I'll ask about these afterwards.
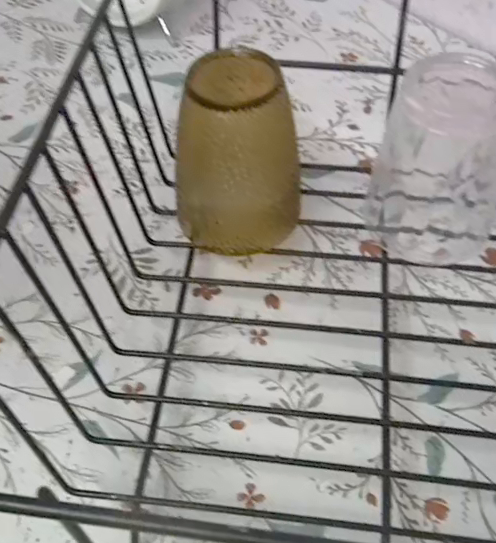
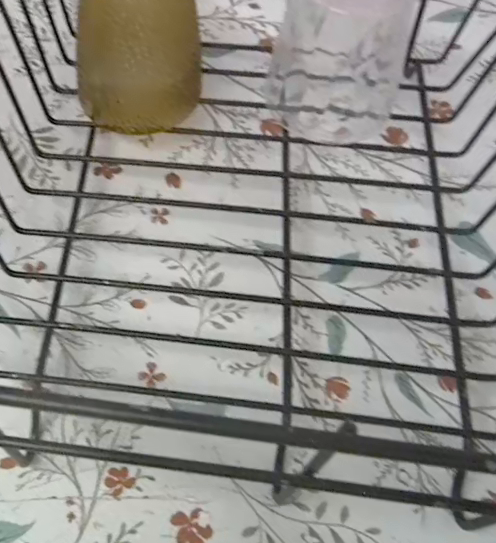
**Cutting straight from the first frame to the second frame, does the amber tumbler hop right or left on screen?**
left

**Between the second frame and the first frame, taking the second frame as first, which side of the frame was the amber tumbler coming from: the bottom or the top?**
the top

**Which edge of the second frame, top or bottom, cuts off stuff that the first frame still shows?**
top

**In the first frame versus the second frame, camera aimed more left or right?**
left

